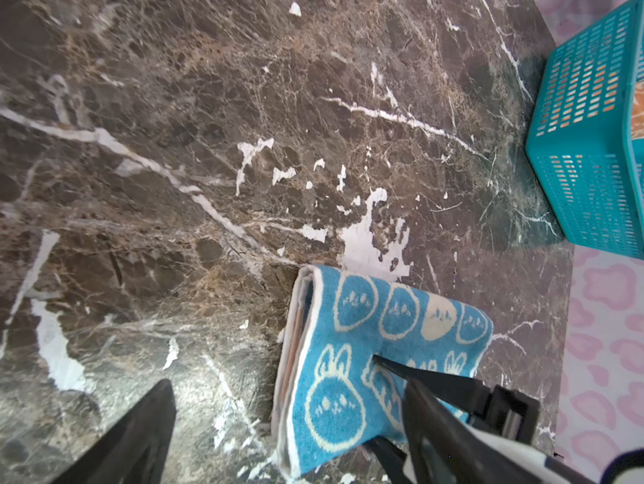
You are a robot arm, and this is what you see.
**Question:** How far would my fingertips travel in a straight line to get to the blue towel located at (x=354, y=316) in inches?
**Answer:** 4.7

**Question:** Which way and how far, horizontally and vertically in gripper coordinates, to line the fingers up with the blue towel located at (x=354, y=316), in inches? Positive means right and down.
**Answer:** 2.1, 2.0

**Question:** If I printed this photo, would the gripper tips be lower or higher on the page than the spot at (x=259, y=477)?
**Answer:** higher

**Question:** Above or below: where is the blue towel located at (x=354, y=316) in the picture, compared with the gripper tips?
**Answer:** above

